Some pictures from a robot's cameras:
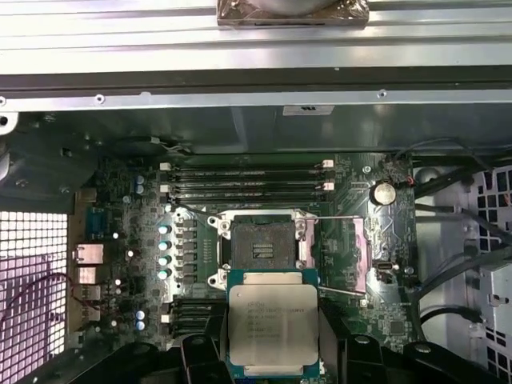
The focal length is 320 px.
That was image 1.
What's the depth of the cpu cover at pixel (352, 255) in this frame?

about 0.294 metres

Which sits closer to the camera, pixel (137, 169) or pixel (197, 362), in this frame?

pixel (197, 362)

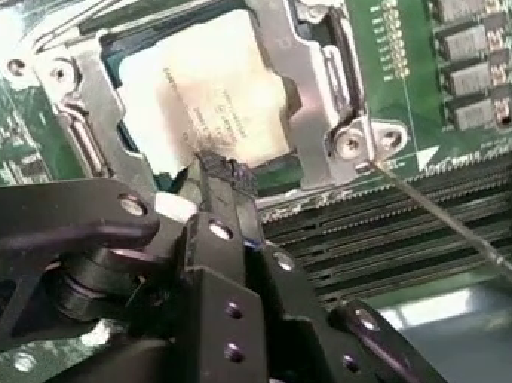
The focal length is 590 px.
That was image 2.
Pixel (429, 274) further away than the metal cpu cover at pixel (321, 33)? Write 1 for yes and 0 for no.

1

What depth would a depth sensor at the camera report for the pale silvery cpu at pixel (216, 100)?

about 0.161 metres

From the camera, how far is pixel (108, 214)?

about 0.102 metres

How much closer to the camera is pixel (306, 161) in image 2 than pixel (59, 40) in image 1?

0.169 metres

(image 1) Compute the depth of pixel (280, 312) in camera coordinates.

about 0.153 metres

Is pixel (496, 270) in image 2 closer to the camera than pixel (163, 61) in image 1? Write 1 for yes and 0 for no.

1

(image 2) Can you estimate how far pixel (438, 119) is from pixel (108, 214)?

about 0.112 metres

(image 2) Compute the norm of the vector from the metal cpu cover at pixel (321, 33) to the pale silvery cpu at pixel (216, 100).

about 0.033 metres

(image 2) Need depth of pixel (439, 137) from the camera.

about 0.182 metres

